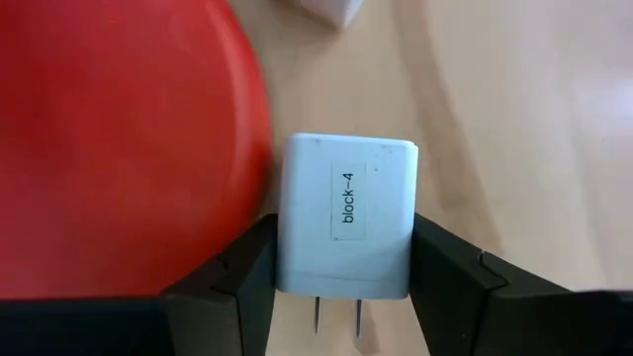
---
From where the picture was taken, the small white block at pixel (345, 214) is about 86 mm away.
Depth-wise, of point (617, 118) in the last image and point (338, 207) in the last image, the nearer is point (338, 207) in the last image.
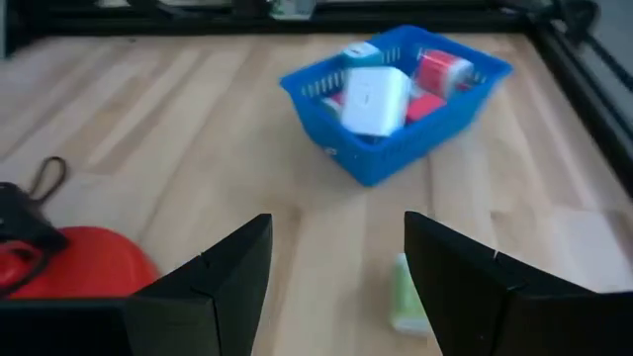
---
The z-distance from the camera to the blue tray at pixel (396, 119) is 217 mm.
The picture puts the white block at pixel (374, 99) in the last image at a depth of 212 mm.
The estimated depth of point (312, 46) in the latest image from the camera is 427 mm.
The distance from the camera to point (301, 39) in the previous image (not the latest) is 120 mm.
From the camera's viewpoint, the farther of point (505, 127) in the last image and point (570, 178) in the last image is point (505, 127) in the last image.
